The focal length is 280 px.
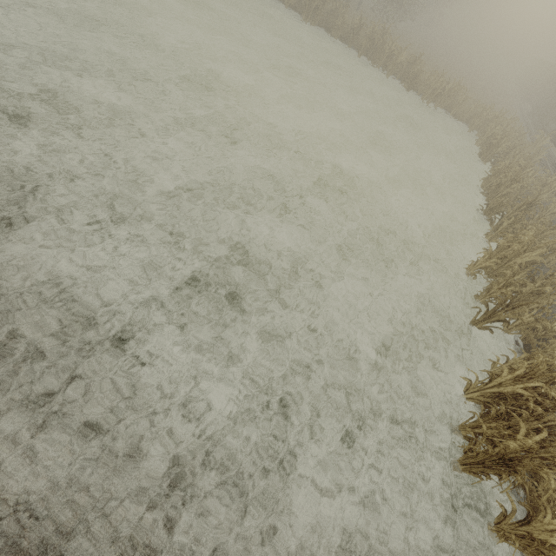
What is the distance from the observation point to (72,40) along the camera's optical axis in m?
7.29

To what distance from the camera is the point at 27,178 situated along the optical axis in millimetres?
4543

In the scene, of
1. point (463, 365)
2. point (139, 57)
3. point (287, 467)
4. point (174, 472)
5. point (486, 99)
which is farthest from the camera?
point (486, 99)

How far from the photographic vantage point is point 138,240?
4.75 meters

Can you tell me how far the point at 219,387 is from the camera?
3.94 meters

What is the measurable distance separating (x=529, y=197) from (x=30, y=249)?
52.8 ft

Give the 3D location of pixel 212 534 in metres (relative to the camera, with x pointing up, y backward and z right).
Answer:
(-2.82, -3.05, -0.72)

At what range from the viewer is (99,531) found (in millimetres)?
2740

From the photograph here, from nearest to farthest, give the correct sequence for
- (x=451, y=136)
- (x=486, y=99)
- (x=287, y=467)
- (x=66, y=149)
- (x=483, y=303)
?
1. (x=287, y=467)
2. (x=66, y=149)
3. (x=483, y=303)
4. (x=451, y=136)
5. (x=486, y=99)

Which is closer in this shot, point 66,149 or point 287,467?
point 287,467

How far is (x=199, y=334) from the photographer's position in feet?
14.0

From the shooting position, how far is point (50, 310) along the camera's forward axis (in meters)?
3.63

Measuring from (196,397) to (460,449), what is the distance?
471 cm

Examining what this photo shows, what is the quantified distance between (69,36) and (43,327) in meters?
8.41

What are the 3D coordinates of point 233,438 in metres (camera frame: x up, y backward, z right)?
(-2.11, -3.65, -0.59)

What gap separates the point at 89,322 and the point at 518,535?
6616mm

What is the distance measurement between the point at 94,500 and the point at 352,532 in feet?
10.2

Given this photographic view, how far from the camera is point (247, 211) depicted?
6.31m

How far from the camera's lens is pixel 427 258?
8352 mm

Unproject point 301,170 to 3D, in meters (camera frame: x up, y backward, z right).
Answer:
(3.22, -8.35, 0.69)

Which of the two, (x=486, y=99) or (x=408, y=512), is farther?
(x=486, y=99)

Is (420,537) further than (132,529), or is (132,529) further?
(420,537)

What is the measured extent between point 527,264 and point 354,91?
12.9m
